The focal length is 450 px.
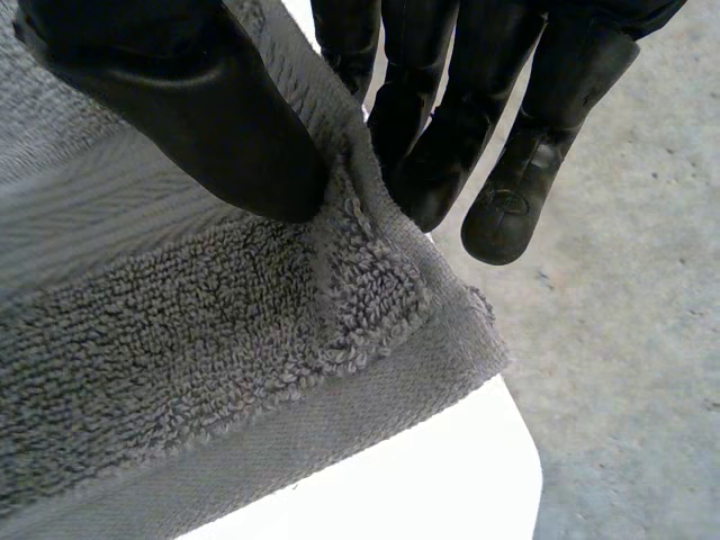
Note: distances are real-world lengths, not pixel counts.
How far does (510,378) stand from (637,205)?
270 millimetres

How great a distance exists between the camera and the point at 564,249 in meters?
0.539

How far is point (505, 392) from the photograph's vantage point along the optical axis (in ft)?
1.948

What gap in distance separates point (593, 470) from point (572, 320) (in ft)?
0.679

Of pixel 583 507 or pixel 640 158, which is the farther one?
pixel 583 507

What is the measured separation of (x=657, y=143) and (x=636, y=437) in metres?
0.351

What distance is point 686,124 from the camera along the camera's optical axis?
0.457 metres

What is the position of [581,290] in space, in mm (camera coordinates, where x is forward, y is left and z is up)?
(540, -275, -30)

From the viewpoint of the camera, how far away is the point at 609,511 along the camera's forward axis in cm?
57.6

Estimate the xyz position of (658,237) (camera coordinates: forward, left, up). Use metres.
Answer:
(0.489, -0.337, 0.032)

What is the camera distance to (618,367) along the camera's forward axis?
53.7cm

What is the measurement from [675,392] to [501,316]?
21.2 cm

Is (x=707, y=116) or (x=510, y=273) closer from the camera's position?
(x=707, y=116)

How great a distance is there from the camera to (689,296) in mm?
486

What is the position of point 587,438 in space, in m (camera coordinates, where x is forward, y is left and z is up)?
(0.571, -0.301, -0.224)

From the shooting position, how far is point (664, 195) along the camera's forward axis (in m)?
0.479

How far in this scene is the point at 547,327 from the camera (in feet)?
1.865

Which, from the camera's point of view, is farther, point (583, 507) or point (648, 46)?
point (583, 507)

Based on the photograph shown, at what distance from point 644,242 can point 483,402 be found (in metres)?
0.258

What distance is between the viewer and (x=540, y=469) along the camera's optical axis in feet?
1.945

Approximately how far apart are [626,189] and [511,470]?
349 millimetres
